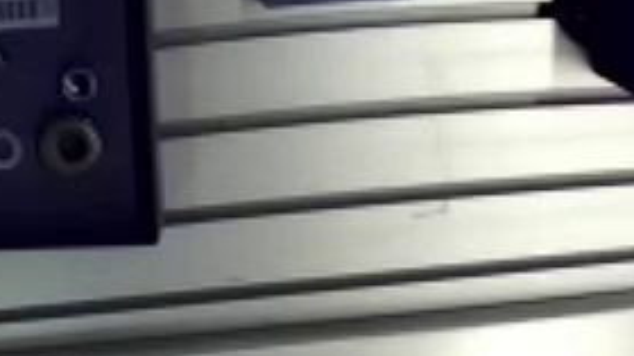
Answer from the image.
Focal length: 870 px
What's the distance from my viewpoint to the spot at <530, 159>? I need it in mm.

487 millimeters

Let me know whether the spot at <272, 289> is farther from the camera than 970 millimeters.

no

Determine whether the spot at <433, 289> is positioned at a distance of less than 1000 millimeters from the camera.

yes

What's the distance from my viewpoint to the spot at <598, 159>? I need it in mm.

489 millimeters

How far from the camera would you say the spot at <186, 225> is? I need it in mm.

484 millimeters

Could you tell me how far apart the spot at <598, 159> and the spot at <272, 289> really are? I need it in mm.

206 millimeters

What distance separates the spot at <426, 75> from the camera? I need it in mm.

469 millimeters

